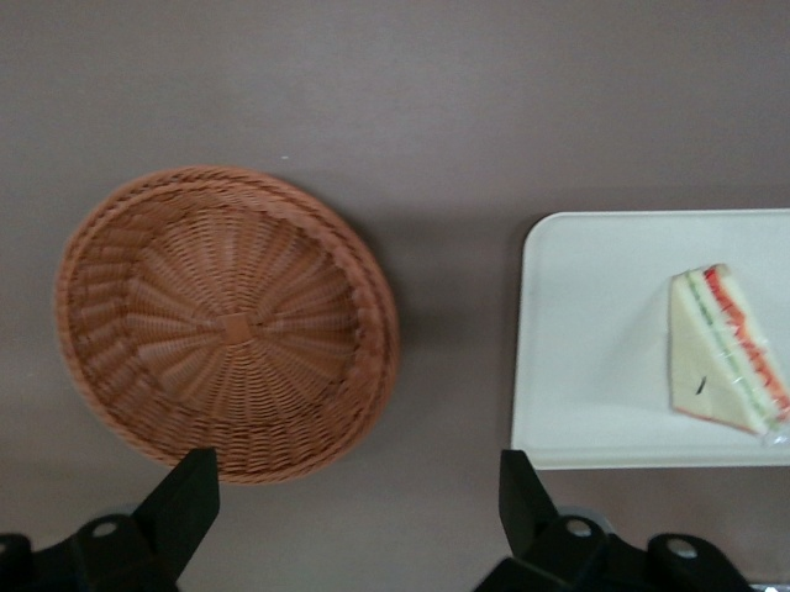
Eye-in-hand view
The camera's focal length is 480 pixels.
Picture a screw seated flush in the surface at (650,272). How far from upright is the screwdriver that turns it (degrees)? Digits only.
1

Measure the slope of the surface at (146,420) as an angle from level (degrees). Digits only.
59

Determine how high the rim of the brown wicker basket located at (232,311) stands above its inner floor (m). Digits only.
0.04

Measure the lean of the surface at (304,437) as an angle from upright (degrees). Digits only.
37

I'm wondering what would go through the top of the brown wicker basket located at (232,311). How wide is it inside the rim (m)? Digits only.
0.27

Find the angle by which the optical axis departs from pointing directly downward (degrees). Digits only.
17

